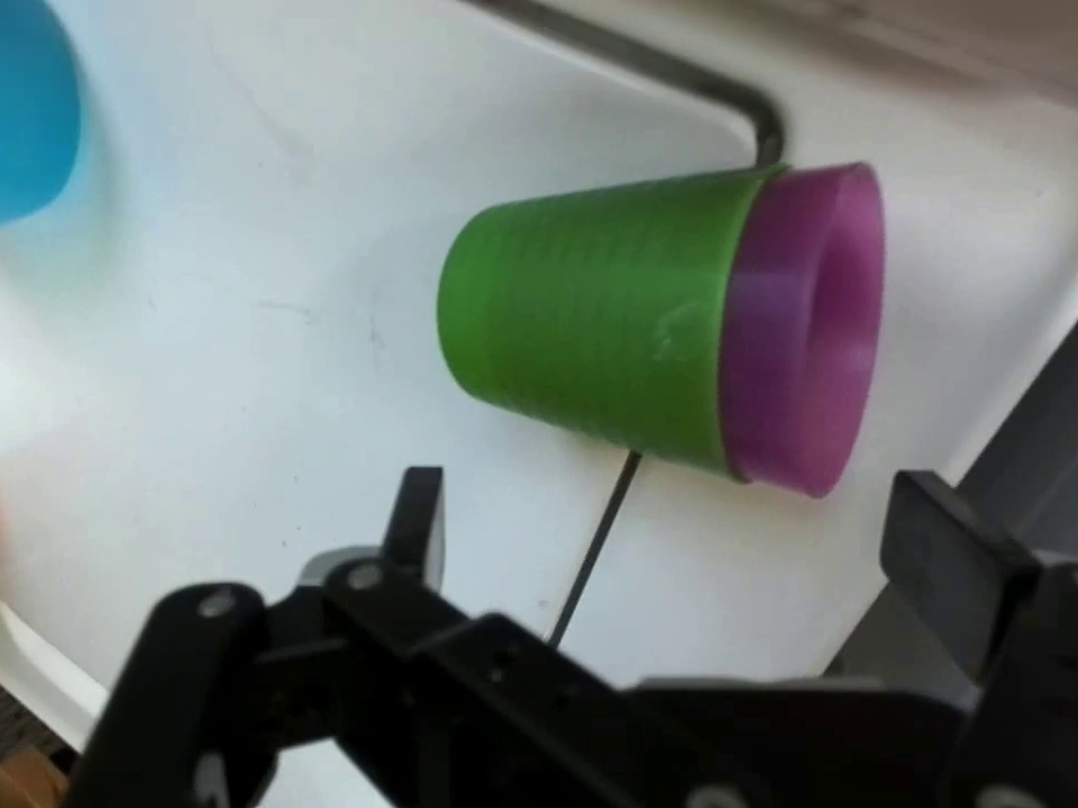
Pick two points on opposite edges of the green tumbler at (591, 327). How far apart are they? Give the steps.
Real span ≈ 5.8 cm
Edge pixels: (576, 430), (613, 187)
Span in the image = √((613 - 576)² + (430 - 187)²) = 246 px
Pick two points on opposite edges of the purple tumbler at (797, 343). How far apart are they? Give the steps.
Real span ≈ 6.5 cm
Edge pixels: (781, 486), (818, 170)
Span in the image = √((818 - 781)² + (486 - 170)²) = 318 px
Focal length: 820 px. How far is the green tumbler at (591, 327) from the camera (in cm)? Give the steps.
Distance from the camera = focal length · real span / span in the image = 820 · 5.8 / 246 = 19.3 cm
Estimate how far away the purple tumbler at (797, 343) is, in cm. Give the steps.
Distance from the camera = focal length · real span / span in the image = 820 · 6.5 / 318 = 16.8 cm
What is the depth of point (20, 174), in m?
0.317
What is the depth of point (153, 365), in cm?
36.0
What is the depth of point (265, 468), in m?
0.348
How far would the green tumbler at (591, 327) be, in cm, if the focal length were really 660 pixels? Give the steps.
Distance from the camera = focal length · real span / span in the image = 660 · 5.8 / 246 = 15.6 cm
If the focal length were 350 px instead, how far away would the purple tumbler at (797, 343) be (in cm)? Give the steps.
Distance from the camera = focal length · real span / span in the image = 350 · 6.5 / 318 = 7.2 cm
